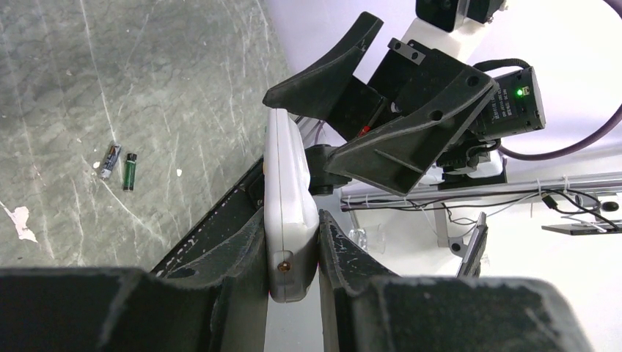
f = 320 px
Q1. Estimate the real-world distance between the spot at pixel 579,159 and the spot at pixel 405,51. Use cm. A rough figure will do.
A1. 75 centimeters

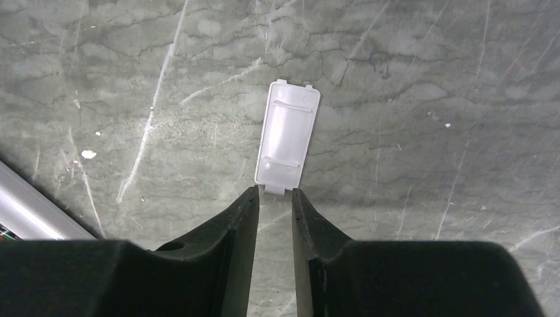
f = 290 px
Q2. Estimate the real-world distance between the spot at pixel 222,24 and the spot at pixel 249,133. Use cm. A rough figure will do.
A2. 5 centimeters

